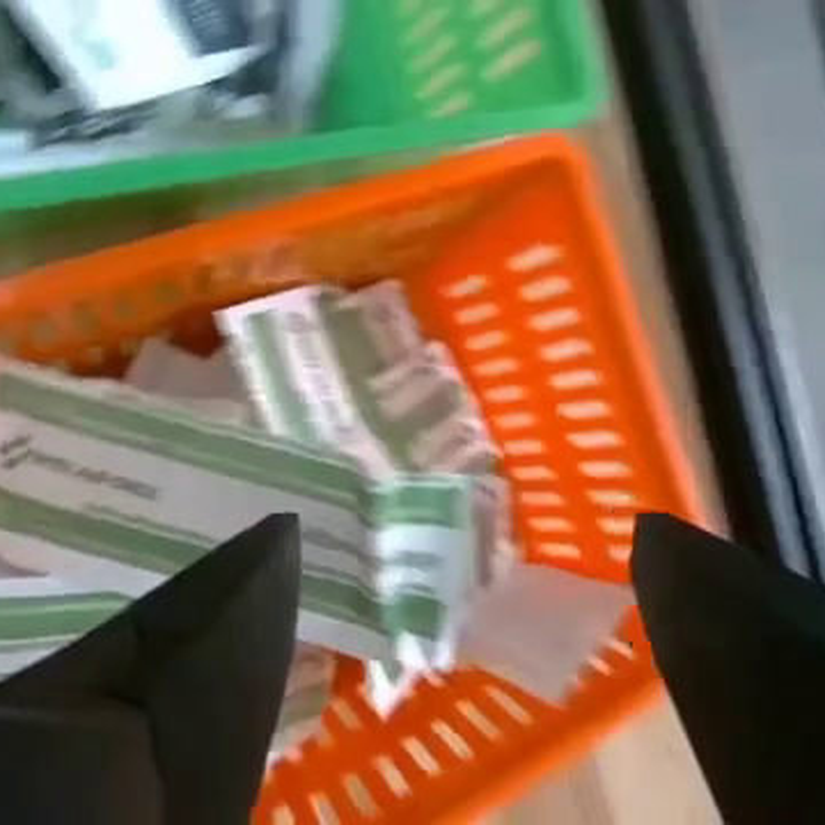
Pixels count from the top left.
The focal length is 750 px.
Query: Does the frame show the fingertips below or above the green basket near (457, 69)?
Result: below
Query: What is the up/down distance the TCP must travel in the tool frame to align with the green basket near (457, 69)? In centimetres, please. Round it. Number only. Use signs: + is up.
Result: +7
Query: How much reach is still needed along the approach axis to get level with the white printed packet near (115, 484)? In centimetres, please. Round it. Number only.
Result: 3
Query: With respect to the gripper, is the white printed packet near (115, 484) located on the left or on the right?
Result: left
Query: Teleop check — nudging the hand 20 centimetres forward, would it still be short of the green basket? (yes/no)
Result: no
